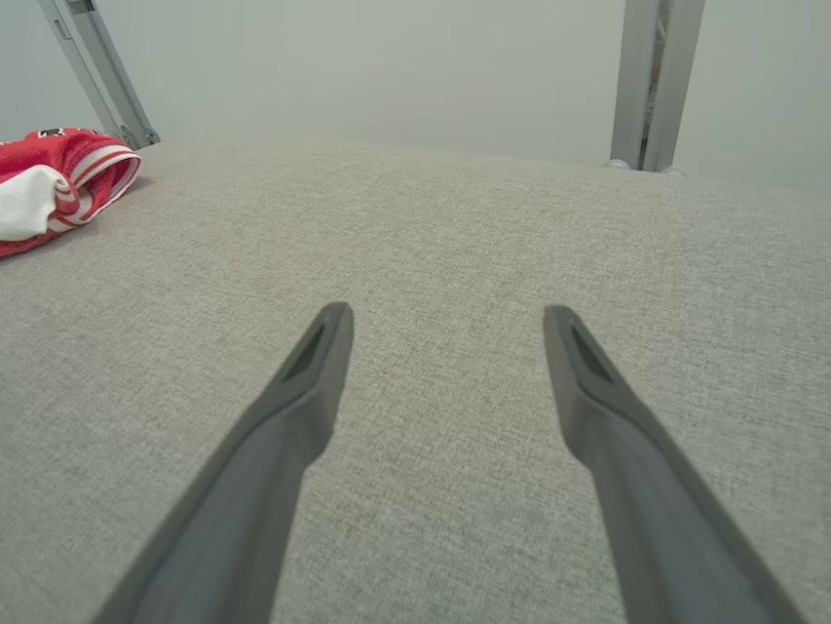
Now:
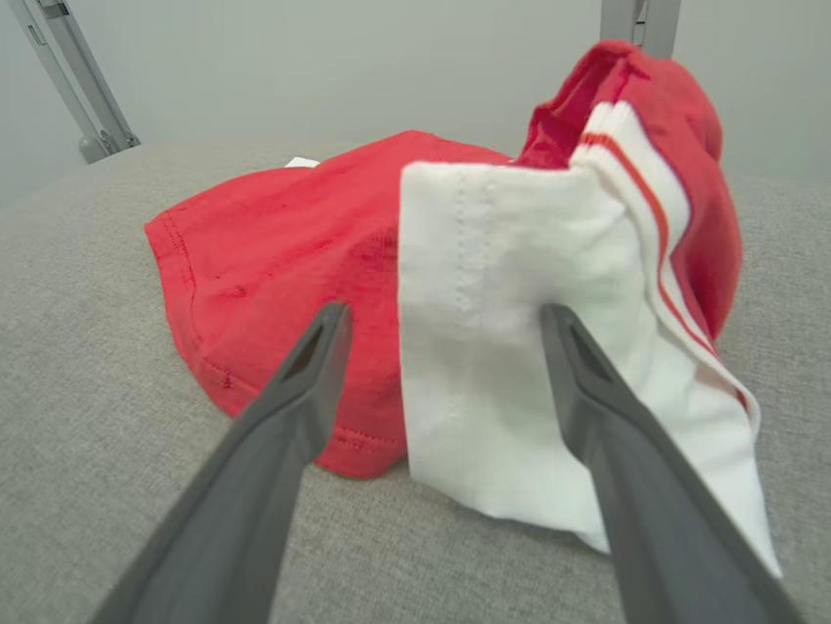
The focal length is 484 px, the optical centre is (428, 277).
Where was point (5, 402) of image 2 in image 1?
[55, 382]
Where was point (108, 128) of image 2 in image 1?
[128, 123]
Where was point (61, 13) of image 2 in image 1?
[87, 8]
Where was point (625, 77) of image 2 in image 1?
moved
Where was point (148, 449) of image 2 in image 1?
[200, 429]
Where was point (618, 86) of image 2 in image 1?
moved
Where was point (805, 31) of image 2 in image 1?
[824, 46]
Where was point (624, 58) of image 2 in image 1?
moved
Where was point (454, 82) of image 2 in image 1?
[475, 87]
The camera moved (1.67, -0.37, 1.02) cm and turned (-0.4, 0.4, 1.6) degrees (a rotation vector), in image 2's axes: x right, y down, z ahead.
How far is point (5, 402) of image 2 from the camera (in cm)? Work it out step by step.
In image 1: (55, 382)
Lens distortion: too large to triangulate
Depth by eye ≈ 22.8 cm
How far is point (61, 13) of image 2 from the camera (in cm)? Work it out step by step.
In image 1: (87, 8)
Lens distortion: too large to triangulate
Depth by eye ≈ 90.8 cm
